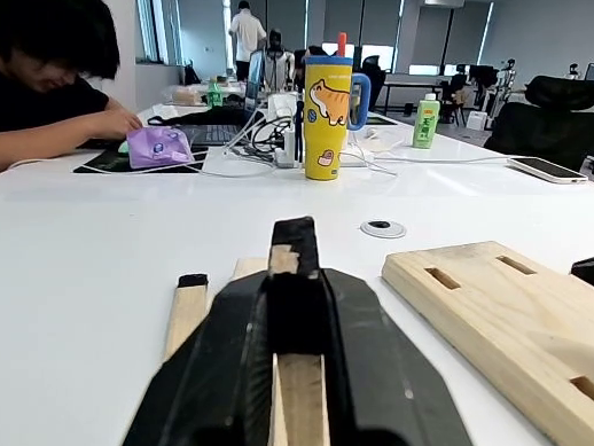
Operator: Pixel <442, 220> is it farther from camera than pixel <271, 275>? Reply YES or NO.
Robot: YES
Operator: Compute the depth difference, pixel <343, 117> minus pixel <366, 321>. A rough figure will do. Say it as you would aloud.
Robot: fifty-two centimetres
Operator: quick check: pixel <388, 322> or pixel <310, 91> closer to cam?
Robot: pixel <388, 322>
Operator: i need the depth for pixel <39, 359>
A rough figure will do. Say it as you would aloud.
Robot: twenty-one centimetres
